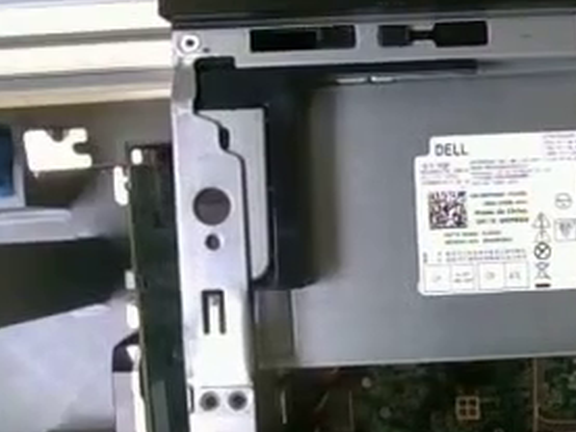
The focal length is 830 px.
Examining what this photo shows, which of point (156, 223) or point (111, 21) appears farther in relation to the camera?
point (111, 21)

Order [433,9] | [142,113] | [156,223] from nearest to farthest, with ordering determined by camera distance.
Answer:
[433,9]
[156,223]
[142,113]

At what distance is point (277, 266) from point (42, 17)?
0.786 feet

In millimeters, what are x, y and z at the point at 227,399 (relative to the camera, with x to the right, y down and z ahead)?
(-15, 47, 212)

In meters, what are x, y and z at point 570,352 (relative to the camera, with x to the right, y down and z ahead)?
(0.076, 0.037, 0.213)

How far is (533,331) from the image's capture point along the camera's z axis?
21.4 centimetres

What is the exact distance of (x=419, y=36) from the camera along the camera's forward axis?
0.689ft

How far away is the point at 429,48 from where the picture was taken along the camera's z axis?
0.687ft

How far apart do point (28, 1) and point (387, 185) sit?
0.813 ft

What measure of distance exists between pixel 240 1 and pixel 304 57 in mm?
21

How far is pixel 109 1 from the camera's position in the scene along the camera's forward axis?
1.301 ft

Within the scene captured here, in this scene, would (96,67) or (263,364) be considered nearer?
(263,364)

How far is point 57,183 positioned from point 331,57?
0.668 feet

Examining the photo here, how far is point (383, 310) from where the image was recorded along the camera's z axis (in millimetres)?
221

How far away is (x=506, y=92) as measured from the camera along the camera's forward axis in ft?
0.71

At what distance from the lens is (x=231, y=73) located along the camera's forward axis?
21.7 centimetres

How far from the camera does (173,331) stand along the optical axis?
0.33m

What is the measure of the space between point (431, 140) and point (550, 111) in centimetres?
3.3

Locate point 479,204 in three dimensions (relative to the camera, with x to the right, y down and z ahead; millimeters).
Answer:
(51, -3, 217)

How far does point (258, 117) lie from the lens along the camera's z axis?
8.40 inches

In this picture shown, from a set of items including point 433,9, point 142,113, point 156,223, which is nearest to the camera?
point 433,9

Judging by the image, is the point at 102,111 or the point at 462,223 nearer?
the point at 462,223

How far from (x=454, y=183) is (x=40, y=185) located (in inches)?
8.36
